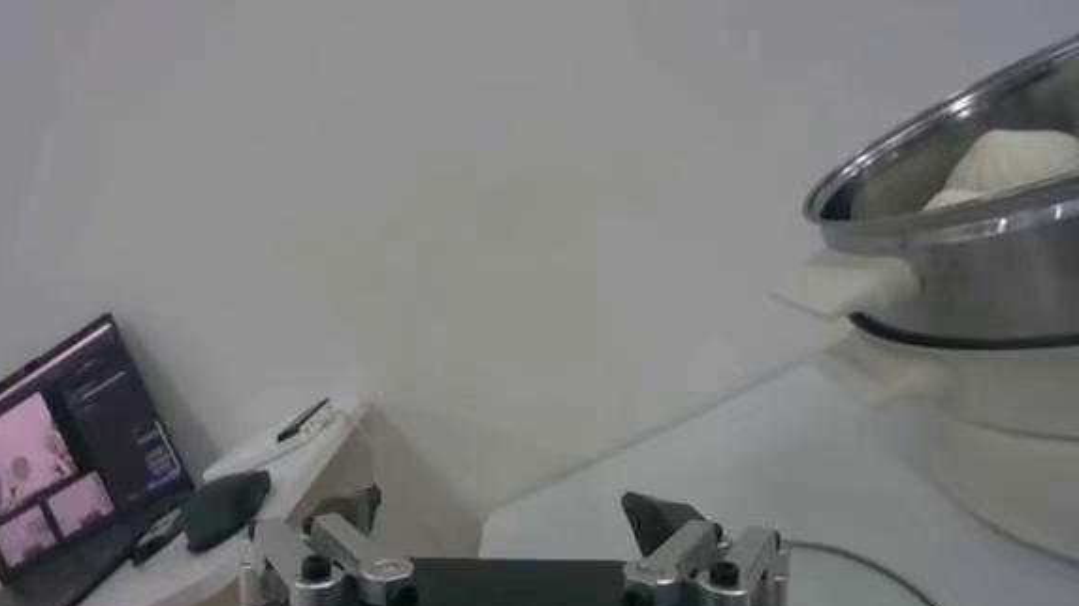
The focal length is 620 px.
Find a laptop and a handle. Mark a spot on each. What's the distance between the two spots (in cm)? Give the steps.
Laptop: pixel (55, 450), depth ≈ 81.2 cm
Handle: pixel (842, 285), depth ≈ 32.8 cm
Offset in the image plane ≈ 77.2 cm
Depth offset = 81.2 - 32.8 = 48.4 cm
Distance = √(offset in the image plane² + depth offset²) = √(77.2² + 48.4²) = 91.1 cm
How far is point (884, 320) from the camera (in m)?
0.354
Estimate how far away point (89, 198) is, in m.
0.741
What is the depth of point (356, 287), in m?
0.726
